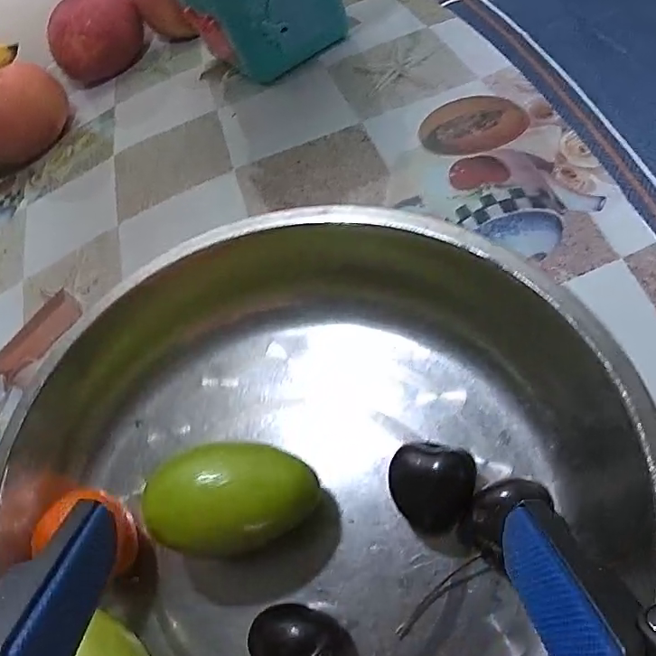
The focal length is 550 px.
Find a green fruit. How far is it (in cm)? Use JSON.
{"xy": [220, 496], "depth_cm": 15.9}
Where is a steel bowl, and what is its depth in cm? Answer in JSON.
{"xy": [336, 337], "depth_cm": 20.5}
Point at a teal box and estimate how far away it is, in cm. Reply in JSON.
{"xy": [276, 7], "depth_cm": 24.9}
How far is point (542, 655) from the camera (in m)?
0.139
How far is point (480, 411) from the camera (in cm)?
17.8
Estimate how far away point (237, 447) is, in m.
0.173
